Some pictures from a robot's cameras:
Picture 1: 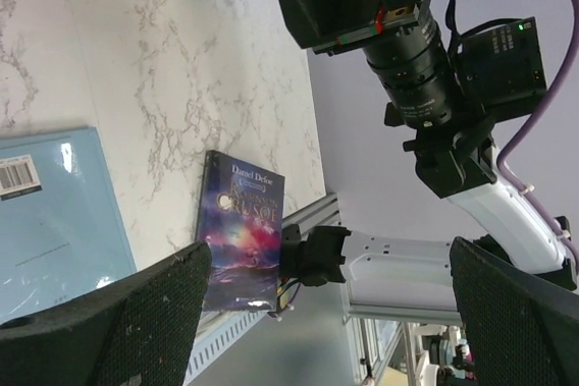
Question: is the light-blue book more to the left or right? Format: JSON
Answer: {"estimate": "left"}

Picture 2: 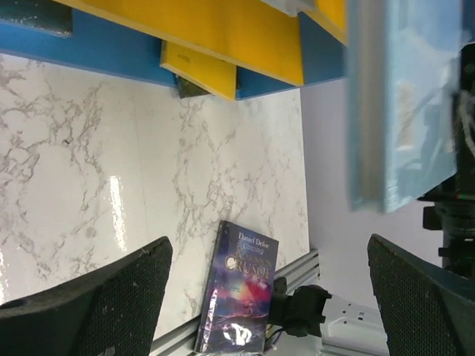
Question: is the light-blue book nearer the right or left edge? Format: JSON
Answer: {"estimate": "right"}

